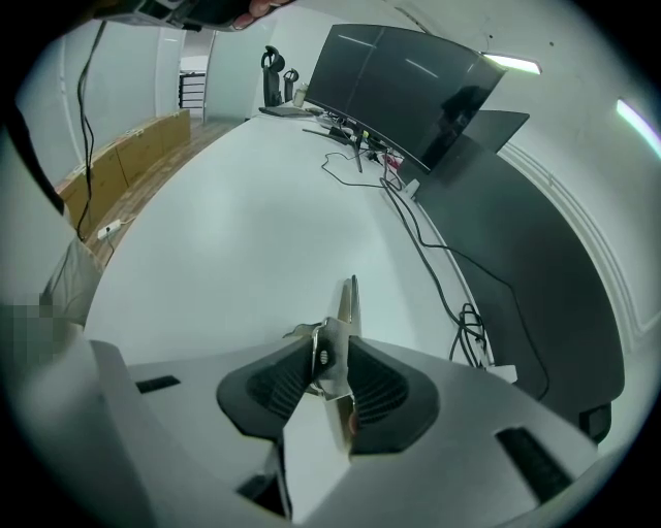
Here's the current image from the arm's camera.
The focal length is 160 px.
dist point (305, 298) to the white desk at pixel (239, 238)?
10.4 cm
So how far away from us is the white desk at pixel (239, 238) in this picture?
16.6 cm
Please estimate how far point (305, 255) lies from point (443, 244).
36.8 cm
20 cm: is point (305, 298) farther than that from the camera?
no
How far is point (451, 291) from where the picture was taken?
26.6 cm
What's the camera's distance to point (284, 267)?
16.9 cm
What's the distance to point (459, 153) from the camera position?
28.9 cm
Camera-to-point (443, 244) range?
35.3 cm
